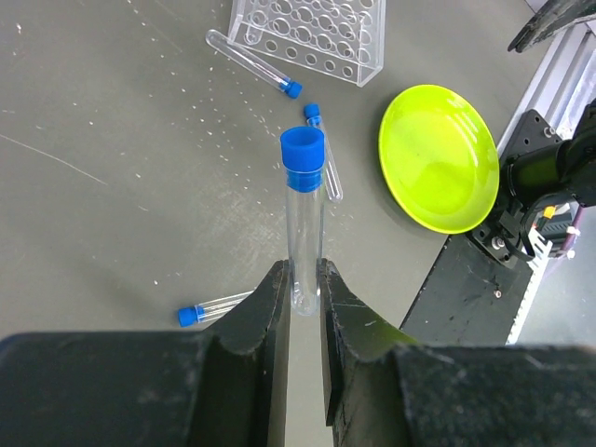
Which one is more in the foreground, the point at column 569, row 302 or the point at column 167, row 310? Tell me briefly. The point at column 167, row 310 is closer.
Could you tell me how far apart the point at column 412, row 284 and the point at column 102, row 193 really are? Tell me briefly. The distance is about 0.271 m.
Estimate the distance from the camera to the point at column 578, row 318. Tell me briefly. That's 0.429 m.
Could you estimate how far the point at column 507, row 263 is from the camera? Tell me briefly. Close to 0.386 m.
